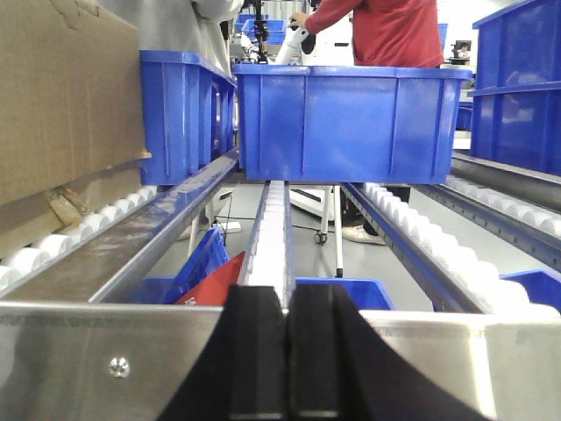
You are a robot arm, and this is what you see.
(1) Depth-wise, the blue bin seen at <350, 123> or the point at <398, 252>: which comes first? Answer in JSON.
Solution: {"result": "point at <398, 252>"}
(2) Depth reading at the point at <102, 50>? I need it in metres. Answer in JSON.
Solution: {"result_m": 0.43}
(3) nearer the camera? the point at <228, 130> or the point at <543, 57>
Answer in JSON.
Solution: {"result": "point at <543, 57>"}
